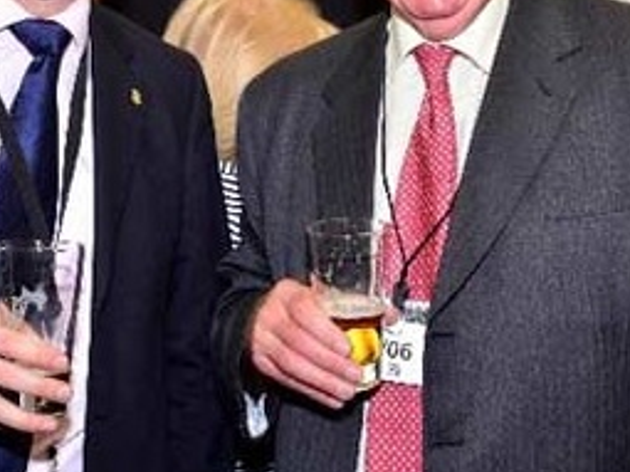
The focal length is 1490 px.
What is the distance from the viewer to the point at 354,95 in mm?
1765

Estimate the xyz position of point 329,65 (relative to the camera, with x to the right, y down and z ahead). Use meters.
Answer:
(0.02, -0.21, 1.83)

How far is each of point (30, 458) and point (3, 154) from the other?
1.06 feet

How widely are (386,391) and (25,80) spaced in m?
0.52

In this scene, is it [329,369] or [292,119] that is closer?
[329,369]

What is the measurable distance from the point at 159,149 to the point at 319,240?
280 mm

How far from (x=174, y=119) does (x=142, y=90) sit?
0.19 ft

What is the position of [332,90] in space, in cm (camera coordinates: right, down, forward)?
(2, -17, 179)

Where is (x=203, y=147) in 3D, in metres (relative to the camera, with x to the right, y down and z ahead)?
(-0.13, -0.11, 1.80)

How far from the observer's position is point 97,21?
1745 mm

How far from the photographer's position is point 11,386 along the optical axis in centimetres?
132

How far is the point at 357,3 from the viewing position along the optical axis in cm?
312

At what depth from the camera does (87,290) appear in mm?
1607

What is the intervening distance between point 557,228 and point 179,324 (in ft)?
1.50

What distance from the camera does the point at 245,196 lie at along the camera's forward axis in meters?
1.83

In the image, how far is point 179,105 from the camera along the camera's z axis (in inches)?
70.2

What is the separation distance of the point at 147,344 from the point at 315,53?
1.46 feet

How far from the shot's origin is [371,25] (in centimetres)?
185

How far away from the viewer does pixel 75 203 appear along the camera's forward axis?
1.62m
